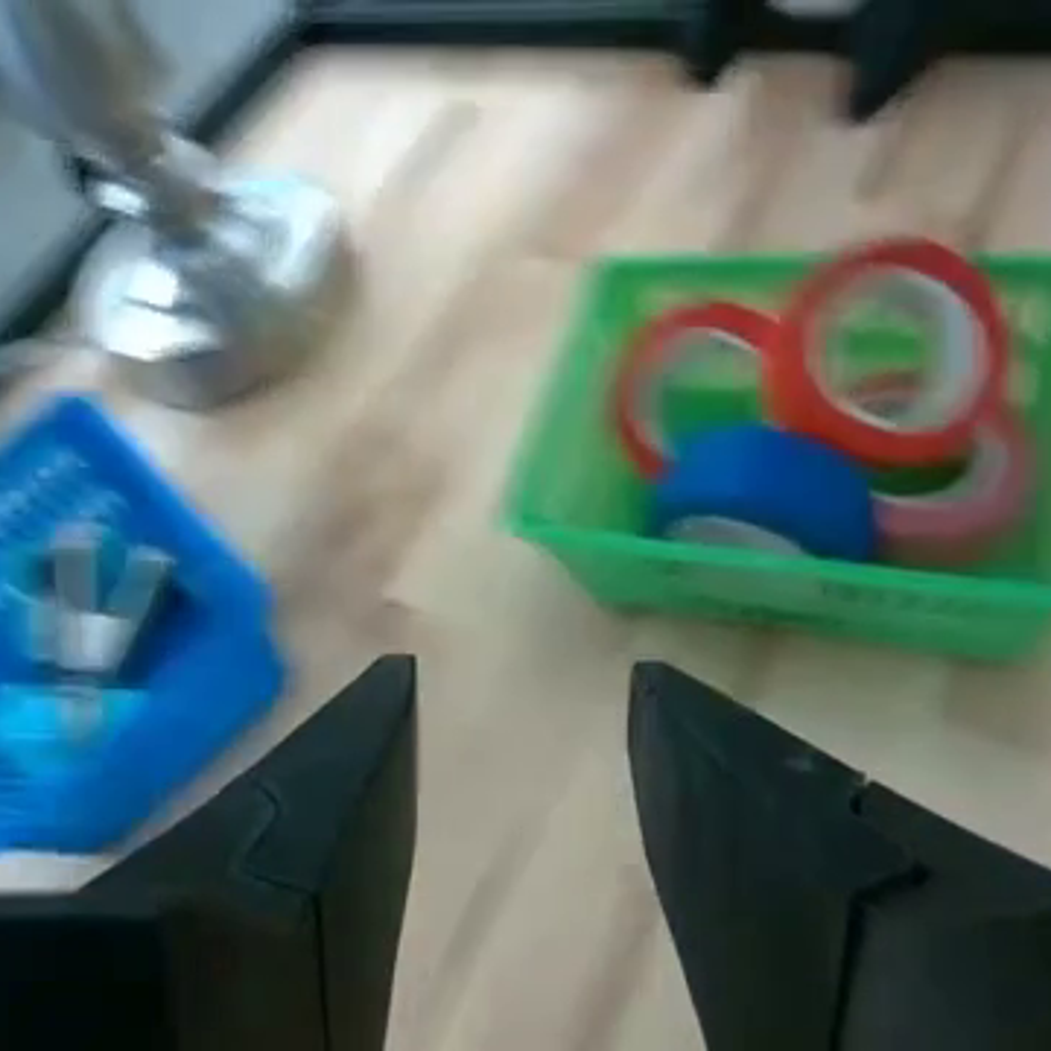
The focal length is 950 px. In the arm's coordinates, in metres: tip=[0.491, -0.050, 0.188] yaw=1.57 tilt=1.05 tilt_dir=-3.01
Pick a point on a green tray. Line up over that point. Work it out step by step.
Green tray: pixel (824, 585)
Going straight down, the gripper lands at: (628, 1028)
Error right in the image ≈ 0.065 m
Error up in the image ≈ 0.089 m
Image right, in the arm's axes = (cos(yaw), sin(yaw)) = (cos(1.57), sin(1.57)) = (0.001, 1.000)
Image up, in the arm's axes = (-sin(yaw), cos(yaw)) = (-1.000, 0.001)
Move = error right × image right + error up × image up = 0.065 × (0.001, 1.000) + 0.089 × (-1.000, 0.001) = (-0.089, 0.065) m
Target = tip + move = (0.491, -0.050) + (-0.089, 0.065) = (0.402, 0.015) m
Length of the move = √((-0.089)² + 0.065²) = 0.110 m
Lined up to begin with (within 0.02 m)? 0.110 ≥ 0.02, so no
